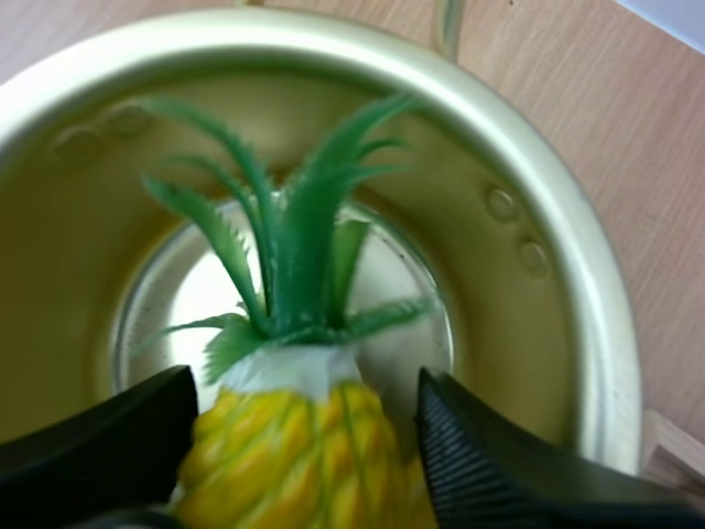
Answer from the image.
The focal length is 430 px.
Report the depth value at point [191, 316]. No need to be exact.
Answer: Close to 6 inches.
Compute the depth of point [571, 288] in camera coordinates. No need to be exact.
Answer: That's 4 inches.
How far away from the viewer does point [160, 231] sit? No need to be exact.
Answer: The depth is 6 inches.
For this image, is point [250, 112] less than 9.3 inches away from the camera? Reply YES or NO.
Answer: YES
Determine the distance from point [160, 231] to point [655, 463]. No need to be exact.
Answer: Roughly 7 inches in a straight line.
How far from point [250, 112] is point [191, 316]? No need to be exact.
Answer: Roughly 3 inches in a straight line.
